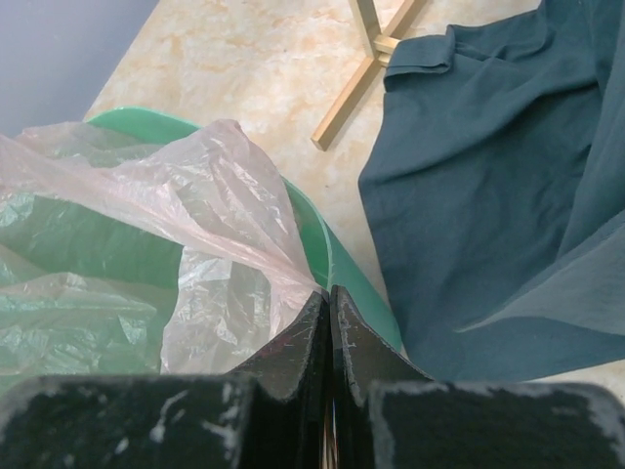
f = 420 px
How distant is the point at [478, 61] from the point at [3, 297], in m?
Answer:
0.439 m
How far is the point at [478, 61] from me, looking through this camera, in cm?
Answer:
42.0 cm
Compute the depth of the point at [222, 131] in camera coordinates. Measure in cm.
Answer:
18.6 cm
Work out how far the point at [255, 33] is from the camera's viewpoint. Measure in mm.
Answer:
626 mm
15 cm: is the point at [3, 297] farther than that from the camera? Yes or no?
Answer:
yes
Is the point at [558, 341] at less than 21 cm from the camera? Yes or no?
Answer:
no
